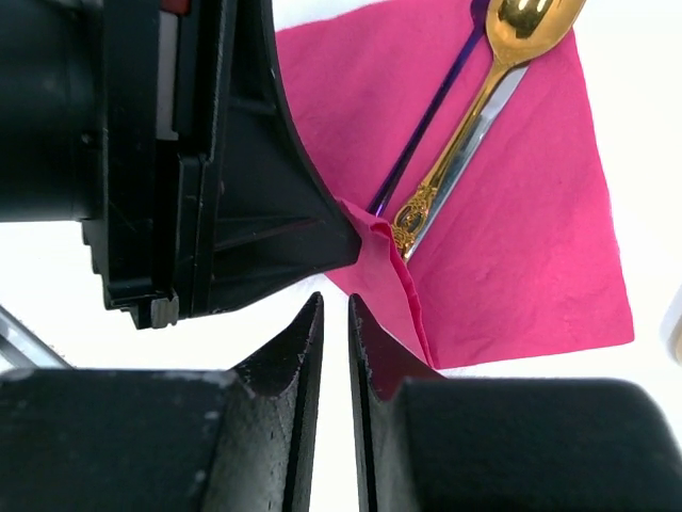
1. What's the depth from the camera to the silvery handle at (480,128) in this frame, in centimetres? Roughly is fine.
21
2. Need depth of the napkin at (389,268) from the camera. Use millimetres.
180
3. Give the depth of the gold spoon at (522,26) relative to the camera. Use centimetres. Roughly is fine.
20
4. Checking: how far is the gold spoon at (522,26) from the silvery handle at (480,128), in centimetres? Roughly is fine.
5
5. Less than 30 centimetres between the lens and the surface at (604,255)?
Yes.
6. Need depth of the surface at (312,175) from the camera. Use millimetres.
136
